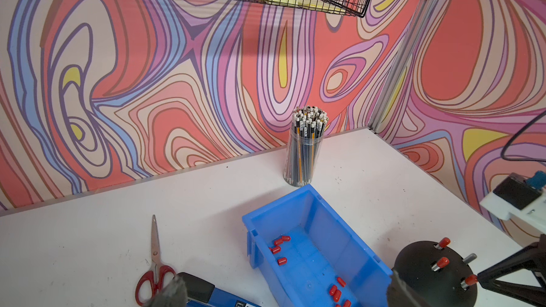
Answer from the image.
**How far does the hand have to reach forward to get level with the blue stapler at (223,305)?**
0.13 meters

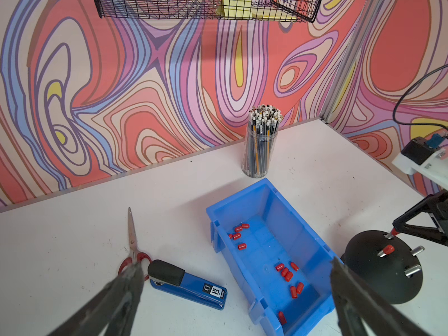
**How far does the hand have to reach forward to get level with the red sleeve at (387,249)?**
0.16 meters

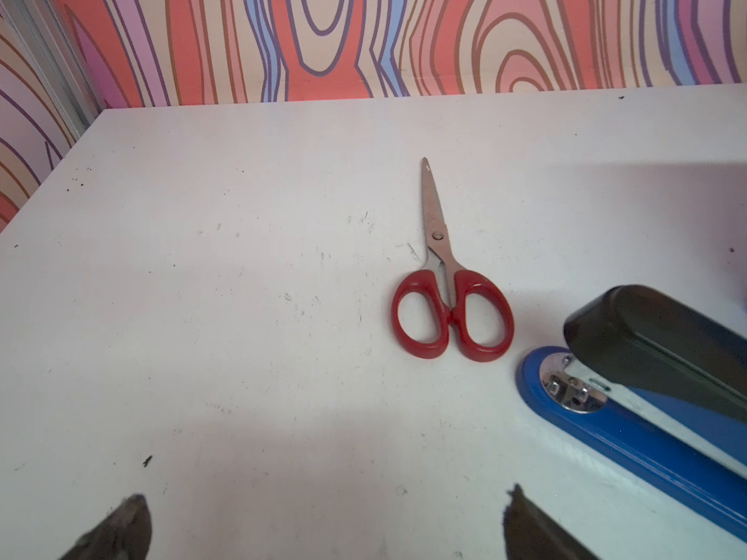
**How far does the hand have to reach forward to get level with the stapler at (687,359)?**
0.03 meters

